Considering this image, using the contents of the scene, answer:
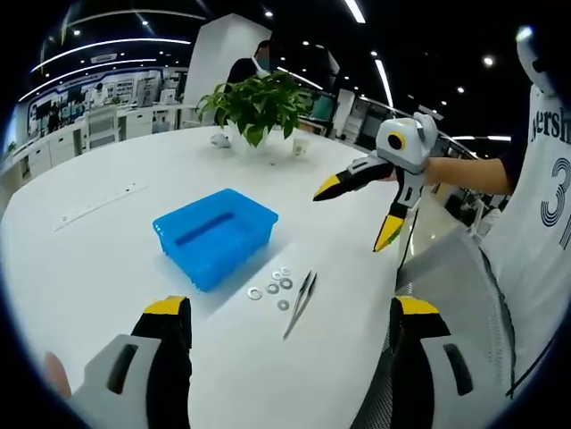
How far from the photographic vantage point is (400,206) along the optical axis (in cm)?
20.9

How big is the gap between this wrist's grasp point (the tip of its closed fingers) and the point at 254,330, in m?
0.117

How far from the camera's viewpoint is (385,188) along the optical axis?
0.795 meters

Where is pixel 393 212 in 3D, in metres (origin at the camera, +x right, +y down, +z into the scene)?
(0.131, -0.004, 0.209)

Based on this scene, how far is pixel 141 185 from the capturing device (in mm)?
369

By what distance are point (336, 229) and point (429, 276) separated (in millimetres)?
229

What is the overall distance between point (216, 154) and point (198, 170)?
171 mm

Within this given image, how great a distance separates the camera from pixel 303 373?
0.510 ft

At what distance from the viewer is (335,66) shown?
56.79 inches

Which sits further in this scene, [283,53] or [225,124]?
[283,53]

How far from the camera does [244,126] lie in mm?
554

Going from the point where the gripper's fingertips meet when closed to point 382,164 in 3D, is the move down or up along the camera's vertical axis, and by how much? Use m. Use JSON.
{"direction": "up", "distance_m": 0.136}

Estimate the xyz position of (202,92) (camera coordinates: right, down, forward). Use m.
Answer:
(-1.593, -2.251, 2.646)

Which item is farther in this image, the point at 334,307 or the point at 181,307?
the point at 334,307

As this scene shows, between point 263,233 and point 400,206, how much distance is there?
0.662ft

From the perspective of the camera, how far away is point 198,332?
167mm

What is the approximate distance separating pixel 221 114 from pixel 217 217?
45.2 cm

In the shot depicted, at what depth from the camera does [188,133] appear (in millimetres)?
858

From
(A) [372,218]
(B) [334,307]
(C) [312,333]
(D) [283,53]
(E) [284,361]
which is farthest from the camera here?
(D) [283,53]

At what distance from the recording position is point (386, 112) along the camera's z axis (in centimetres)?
480.0

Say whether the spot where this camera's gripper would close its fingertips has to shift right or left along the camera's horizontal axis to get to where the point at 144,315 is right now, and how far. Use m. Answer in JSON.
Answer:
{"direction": "left", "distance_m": 0.073}

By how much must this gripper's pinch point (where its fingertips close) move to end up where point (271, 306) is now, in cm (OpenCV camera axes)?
(-2.6, 6.0, 11.1)

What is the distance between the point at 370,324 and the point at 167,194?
0.474 metres

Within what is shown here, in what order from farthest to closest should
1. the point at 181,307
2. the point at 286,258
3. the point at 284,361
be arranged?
the point at 286,258, the point at 284,361, the point at 181,307

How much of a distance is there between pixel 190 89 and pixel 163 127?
2.837ft

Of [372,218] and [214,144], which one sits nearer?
[372,218]

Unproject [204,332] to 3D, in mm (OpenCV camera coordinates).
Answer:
(-97, 134, 170)
